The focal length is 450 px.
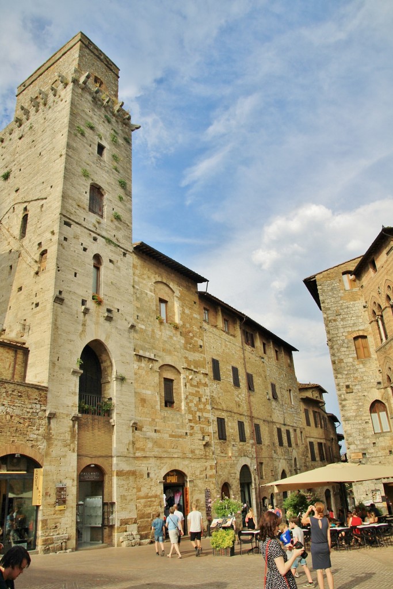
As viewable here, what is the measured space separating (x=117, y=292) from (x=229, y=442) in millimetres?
10213

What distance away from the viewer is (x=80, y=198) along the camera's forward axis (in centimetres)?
1970

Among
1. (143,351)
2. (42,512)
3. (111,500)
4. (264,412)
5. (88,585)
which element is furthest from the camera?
(264,412)

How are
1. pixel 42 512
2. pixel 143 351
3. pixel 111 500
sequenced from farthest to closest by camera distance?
pixel 143 351
pixel 111 500
pixel 42 512

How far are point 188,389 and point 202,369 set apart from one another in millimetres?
1866

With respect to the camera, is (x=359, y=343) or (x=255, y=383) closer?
(x=359, y=343)

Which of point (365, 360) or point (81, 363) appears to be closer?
point (81, 363)

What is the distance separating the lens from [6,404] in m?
13.8

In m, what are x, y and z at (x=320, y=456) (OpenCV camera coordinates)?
(9.79, 12.87, 35.62)

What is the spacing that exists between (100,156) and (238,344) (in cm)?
1362

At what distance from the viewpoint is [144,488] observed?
58.1ft

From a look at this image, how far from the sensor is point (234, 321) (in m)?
28.4

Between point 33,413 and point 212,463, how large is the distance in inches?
412

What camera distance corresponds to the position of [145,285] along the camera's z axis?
21625 mm

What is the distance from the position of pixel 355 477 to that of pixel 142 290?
12.2 metres

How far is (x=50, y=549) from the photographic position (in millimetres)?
13711

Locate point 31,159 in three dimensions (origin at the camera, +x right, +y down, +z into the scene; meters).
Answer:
(-7.92, -6.49, 21.66)

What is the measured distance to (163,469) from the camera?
744 inches

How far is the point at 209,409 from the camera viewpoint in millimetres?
22891

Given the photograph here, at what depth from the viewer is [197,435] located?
21.4 meters

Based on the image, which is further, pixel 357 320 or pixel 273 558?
pixel 357 320

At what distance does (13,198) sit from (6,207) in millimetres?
616

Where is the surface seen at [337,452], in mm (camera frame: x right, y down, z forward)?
(13351, 15013, 42625)
